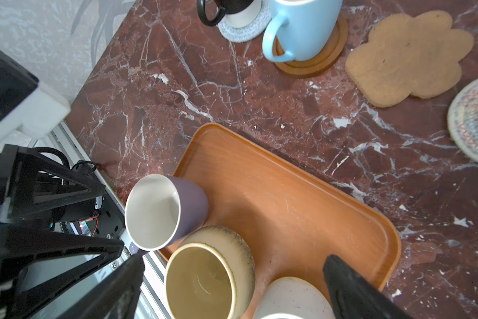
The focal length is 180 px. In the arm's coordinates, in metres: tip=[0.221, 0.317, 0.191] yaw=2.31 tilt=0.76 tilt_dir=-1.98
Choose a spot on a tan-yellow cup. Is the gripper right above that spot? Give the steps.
Tan-yellow cup: at (203, 278)
Going straight down, the gripper lands at: (274, 222)
Offset right in the image ≈ -0.091 m
Offset up in the image ≈ -0.064 m
Image right, in the arm's axes = (cos(yaw), sin(yaw)) = (cos(2.31), sin(2.31)) = (-0.674, 0.739)
Image up, in the arm's axes = (-sin(yaw), cos(yaw)) = (-0.739, -0.674)
Move = offset right × image right + offset up × image up = -0.091 × (-0.674, 0.739) + (-0.064) × (-0.739, -0.674) = (0.109, -0.024) m
New position = tip + move = (0.221, 0.317) + (0.109, -0.024) = (0.330, 0.293) m
Length of the move = √(0.109² + (-0.024)²) = 0.112 m
Lined up (within 0.02 m)? 0.112 ≥ 0.02, so no
